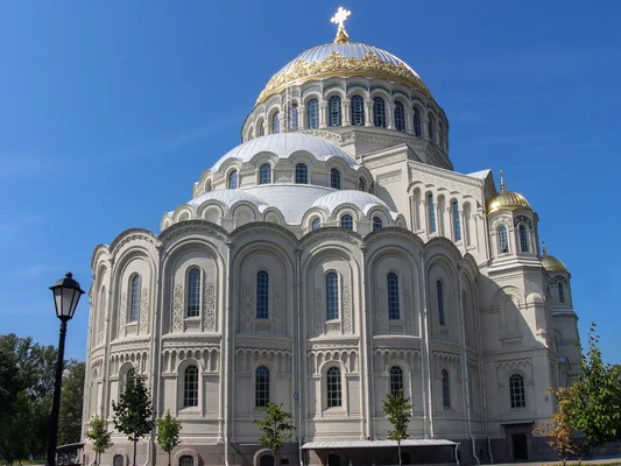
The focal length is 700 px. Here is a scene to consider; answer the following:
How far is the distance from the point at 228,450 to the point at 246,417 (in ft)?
5.75

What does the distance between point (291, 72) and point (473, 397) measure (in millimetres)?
30524

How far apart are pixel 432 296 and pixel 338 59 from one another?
2543 centimetres

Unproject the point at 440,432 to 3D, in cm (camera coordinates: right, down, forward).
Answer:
(668, 1023, 3552)

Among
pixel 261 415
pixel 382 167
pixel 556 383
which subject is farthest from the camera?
pixel 382 167

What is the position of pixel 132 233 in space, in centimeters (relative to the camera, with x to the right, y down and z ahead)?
(-951, 3, 3736)

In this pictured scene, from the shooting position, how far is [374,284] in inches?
1448

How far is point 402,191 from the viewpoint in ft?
154

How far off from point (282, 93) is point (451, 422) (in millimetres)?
30721

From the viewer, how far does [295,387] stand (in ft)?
116

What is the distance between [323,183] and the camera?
4512 centimetres

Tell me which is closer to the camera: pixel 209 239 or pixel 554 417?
pixel 554 417

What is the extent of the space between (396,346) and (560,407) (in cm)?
1106

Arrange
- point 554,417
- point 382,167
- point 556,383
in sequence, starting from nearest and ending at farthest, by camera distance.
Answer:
1. point 554,417
2. point 556,383
3. point 382,167

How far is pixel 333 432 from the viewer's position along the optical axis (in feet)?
112

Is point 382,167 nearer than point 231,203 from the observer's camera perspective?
No

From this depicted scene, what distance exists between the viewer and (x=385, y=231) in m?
37.4

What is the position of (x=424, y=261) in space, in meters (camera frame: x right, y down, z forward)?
(6.20, 1.55, 37.66)

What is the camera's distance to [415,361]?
1414 inches

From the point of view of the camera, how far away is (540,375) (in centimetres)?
3939

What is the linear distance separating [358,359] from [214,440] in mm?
8063

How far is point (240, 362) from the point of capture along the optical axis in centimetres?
3455

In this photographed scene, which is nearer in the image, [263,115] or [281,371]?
[281,371]
